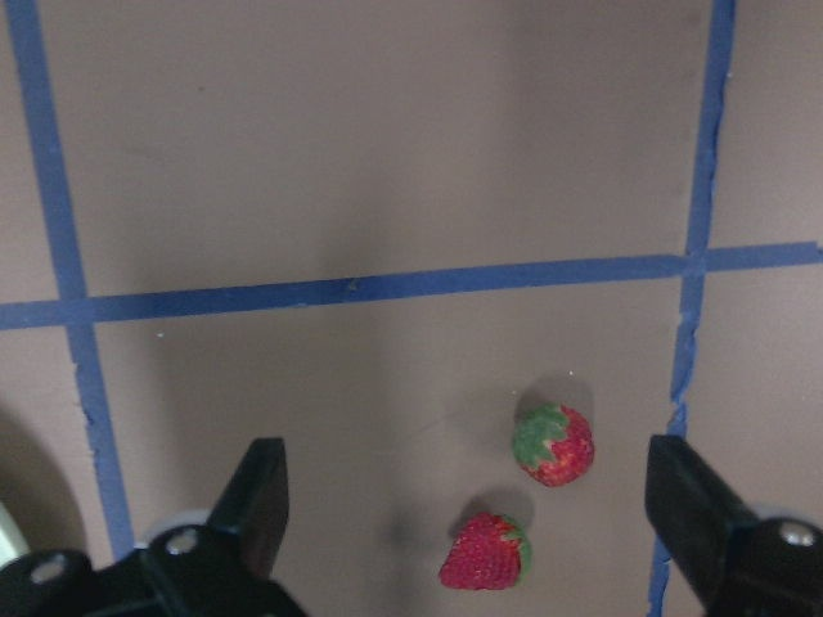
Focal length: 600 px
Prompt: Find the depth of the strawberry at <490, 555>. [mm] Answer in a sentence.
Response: From where the picture was taken, the strawberry at <490, 555> is about 241 mm away.

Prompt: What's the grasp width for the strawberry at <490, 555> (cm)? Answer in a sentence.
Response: The strawberry at <490, 555> is roughly 3.3 cm across.

